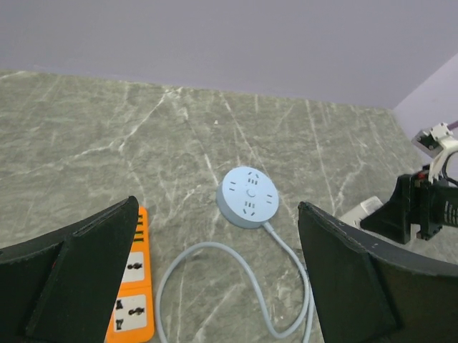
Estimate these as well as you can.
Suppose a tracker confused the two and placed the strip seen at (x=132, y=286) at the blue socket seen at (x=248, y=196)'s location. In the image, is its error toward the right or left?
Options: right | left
right

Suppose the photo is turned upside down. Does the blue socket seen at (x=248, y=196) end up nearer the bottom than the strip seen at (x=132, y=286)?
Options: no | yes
yes

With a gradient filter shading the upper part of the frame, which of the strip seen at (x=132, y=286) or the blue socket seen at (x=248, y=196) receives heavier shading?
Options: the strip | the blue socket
the blue socket

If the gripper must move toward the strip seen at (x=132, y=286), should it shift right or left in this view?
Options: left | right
left

